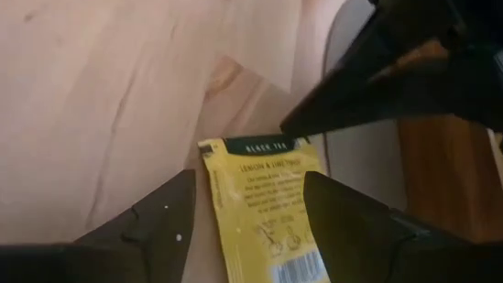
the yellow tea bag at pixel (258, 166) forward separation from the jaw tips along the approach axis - 0.017m
